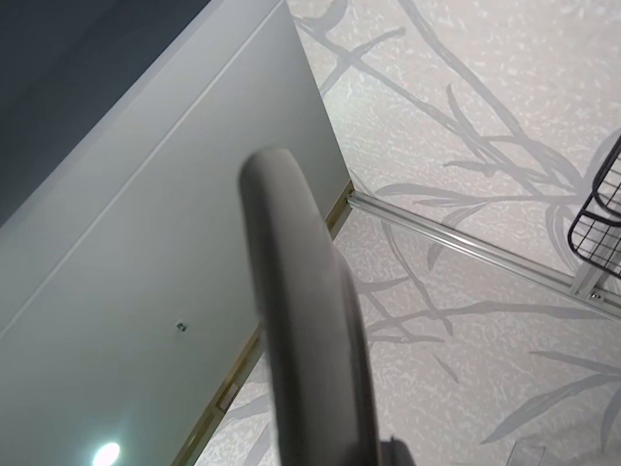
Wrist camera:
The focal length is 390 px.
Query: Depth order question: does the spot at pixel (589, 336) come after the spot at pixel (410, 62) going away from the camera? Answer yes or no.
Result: Yes
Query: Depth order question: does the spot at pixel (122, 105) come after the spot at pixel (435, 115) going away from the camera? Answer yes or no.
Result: Yes
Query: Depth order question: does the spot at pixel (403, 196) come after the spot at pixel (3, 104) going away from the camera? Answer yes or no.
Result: No
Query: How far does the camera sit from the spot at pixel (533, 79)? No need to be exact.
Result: 19 inches
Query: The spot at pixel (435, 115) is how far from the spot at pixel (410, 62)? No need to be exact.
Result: 4 inches
